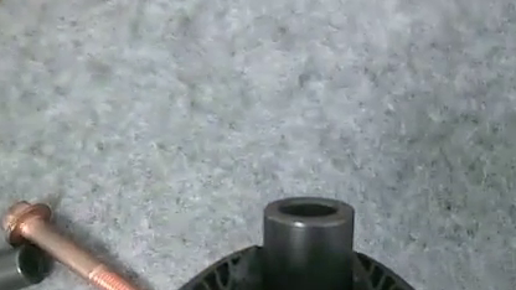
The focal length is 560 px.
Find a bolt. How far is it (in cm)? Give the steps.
Location: (25, 222)
Opposite edges: (7, 212), (133, 285)
Size in pixels = sqrt((133 - 7)^2 + (285 - 212)^2) = 146 px
Physical size ≈ 6.0 cm
Depth = focal length * physical size / size in pixels = 560 * 6.0 / 146 = 23.0 cm
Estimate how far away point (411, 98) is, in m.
0.237
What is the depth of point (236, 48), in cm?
25.3
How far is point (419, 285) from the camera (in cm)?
21.9
